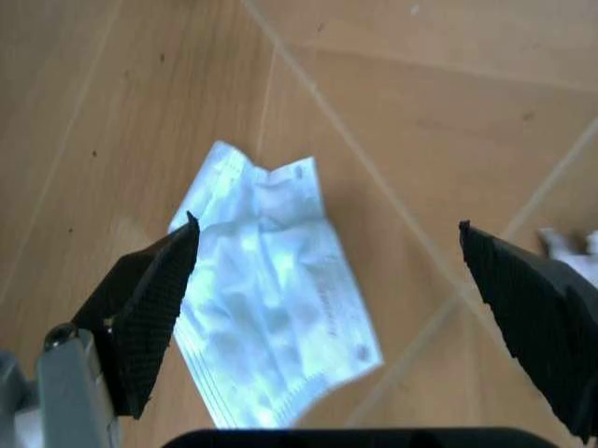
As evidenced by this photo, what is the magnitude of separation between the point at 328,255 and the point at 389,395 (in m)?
0.077

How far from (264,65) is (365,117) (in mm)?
95

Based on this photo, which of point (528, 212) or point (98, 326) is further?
point (528, 212)

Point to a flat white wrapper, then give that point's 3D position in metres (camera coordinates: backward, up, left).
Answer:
(276, 290), at (-0.197, -0.032, 0.013)

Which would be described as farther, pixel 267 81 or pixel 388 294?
pixel 267 81

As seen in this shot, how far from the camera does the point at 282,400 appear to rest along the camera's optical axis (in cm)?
18.4

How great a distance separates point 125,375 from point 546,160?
0.995ft

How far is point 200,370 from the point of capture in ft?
0.618

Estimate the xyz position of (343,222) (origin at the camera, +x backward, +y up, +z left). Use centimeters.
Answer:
(-22.3, 0.2, -3.5)

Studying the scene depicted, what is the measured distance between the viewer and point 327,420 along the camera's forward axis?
0.184 m

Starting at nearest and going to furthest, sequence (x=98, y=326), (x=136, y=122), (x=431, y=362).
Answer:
(x=98, y=326) < (x=431, y=362) < (x=136, y=122)

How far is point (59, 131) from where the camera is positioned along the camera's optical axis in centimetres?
24.2

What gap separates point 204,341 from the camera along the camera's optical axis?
0.194m

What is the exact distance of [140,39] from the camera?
0.891ft

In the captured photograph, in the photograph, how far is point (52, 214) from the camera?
0.724 ft

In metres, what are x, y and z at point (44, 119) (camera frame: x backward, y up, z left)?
(-0.245, 0.065, 0.209)

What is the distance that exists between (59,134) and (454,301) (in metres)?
0.318

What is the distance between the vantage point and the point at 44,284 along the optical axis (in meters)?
0.206
